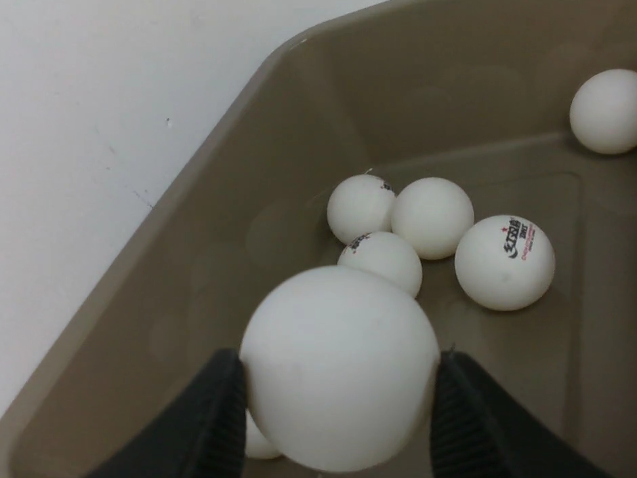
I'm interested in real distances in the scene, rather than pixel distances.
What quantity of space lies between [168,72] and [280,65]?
0.238 ft

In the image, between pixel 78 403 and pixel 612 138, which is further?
pixel 612 138

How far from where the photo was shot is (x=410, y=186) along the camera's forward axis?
308 mm

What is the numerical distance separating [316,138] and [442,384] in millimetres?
260

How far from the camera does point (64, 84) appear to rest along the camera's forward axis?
24.2cm

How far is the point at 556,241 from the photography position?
29.0 centimetres

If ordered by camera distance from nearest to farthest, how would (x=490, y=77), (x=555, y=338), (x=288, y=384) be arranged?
(x=288, y=384) → (x=555, y=338) → (x=490, y=77)

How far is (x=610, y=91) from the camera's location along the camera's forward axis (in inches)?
11.49

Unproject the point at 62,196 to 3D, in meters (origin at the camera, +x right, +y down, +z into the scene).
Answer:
(-0.098, -0.016, 0.236)

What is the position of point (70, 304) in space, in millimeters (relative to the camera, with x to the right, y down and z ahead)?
(-94, 25, 234)

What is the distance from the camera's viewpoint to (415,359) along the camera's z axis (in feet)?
0.377

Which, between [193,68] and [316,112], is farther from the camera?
[316,112]

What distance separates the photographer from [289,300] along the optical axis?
12.1cm

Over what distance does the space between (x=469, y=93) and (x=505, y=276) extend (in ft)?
0.444

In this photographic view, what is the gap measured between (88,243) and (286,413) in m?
0.159

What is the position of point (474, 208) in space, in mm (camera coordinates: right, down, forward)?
(85, -17, 331)

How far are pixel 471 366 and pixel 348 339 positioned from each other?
0.074 feet

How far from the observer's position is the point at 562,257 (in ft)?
0.921

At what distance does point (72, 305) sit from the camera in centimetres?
23.4

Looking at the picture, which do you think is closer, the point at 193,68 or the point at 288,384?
the point at 288,384

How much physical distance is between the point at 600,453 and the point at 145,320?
6.76 inches

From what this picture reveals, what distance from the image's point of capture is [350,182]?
33.4 centimetres

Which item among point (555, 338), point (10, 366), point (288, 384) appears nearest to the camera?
point (288, 384)
